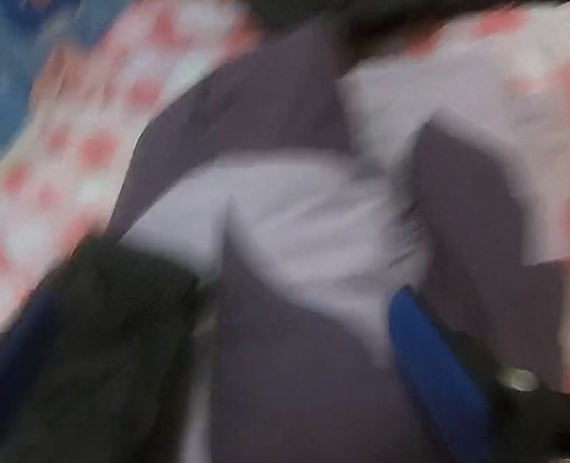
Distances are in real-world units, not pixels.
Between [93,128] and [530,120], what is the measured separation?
0.505 m

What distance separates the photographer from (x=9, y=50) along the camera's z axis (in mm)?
668

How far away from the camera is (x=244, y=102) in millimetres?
253

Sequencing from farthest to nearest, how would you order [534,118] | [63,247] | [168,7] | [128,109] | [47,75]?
[47,75] > [168,7] > [128,109] > [63,247] > [534,118]

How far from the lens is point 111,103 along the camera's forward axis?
531mm

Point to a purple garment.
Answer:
(291, 407)

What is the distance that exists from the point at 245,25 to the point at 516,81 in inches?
13.13

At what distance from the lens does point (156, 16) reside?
2.025 feet

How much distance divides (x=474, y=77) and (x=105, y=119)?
0.446 m

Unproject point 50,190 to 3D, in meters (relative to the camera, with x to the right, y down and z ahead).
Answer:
(-0.287, -0.046, 0.470)

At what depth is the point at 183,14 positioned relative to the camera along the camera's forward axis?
22.42 inches

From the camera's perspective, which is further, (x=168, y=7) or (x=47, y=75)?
(x=47, y=75)

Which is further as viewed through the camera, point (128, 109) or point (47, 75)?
point (47, 75)

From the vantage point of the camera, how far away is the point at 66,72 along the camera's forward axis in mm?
748

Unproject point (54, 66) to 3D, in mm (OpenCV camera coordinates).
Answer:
(-480, -341, 755)

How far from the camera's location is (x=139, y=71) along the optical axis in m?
0.538

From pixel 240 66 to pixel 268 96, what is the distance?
0.150 ft

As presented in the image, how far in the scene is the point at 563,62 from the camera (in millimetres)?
291
